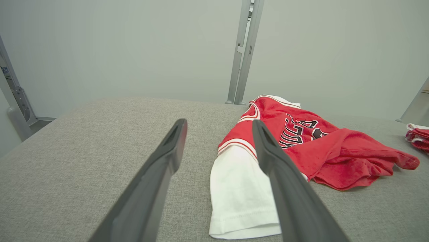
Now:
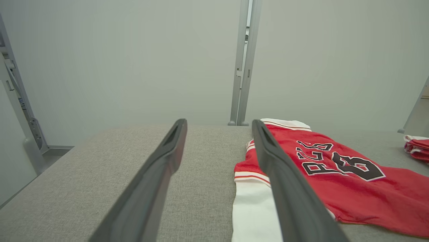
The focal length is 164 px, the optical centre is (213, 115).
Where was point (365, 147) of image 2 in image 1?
[366, 133]
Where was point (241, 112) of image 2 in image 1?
[240, 92]
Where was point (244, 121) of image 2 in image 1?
[242, 102]
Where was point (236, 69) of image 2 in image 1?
[237, 45]
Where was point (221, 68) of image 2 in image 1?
[222, 42]
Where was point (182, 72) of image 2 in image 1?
[179, 44]
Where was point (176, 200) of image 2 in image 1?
hidden
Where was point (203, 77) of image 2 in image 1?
[201, 51]
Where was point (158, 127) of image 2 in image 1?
[150, 101]
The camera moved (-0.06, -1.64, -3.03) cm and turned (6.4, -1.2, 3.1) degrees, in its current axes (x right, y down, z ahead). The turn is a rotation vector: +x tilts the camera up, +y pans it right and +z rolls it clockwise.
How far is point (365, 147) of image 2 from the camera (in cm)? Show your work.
Same point in image 1: (366, 133)
Lens distortion: too large to triangulate
Depth by eye: about 42.5 cm
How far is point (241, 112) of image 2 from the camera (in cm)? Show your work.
Same point in image 1: (240, 92)
Lens distortion: small
Corrected for the turn = (240, 92) rotated by (-6.4, 1.2, -3.1) degrees = (242, 109)
Shift in y = 109 - 112 = -3 px, too small to triangulate
Depth by eye: about 83.0 cm
